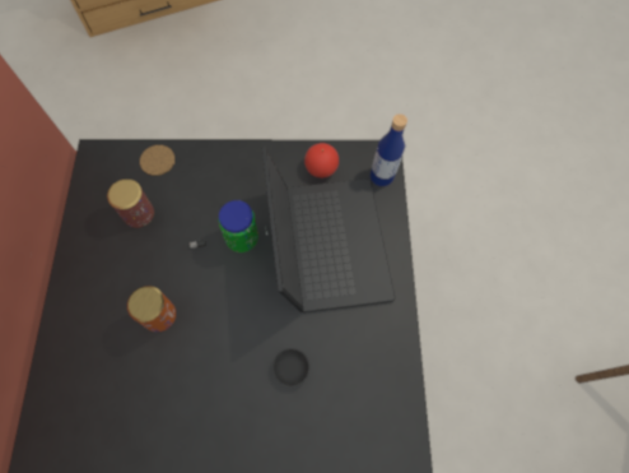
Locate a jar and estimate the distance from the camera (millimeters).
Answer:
[238,226], 1000 millimeters

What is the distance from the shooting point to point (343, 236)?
1121 mm

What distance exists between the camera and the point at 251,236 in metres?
1.053

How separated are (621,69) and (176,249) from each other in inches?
85.56

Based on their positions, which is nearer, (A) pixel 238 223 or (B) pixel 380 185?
(A) pixel 238 223

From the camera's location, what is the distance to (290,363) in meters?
1.014

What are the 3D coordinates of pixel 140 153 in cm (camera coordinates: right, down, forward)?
(-44.8, -21.3, 120.6)

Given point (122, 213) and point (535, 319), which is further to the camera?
point (535, 319)

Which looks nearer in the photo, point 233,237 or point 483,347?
point 233,237

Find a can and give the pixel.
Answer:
(152, 309)

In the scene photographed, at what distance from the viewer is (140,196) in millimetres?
1043

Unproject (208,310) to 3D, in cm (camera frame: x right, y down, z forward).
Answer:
(-23.9, 16.5, 105.6)

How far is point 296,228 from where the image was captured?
3.695 feet

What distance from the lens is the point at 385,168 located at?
1114 mm

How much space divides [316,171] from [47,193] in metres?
0.660

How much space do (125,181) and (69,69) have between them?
55.58 inches

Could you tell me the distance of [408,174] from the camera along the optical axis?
1953mm

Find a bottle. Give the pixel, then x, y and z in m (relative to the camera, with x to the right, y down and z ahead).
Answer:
(388,152), at (0.164, -0.186, 1.057)

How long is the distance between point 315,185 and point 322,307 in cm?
30.7

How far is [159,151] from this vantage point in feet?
3.956
